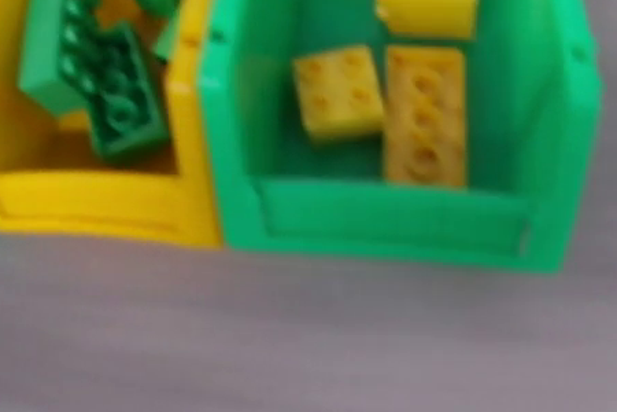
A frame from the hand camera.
Grasp planning: width of the yellow brick located at x=340, y=102? Answer in inches.
Approximately 1.3 inches.
Find the real distance, not the image one, between the yellow brick located at x=340, y=102 and the yellow bin located at x=32, y=175. Answer in inches.
Approximately 5.0 inches.
How far from the camera would you say the yellow brick located at x=340, y=102 is? Answer in inches.
Approximately 8.6 inches.
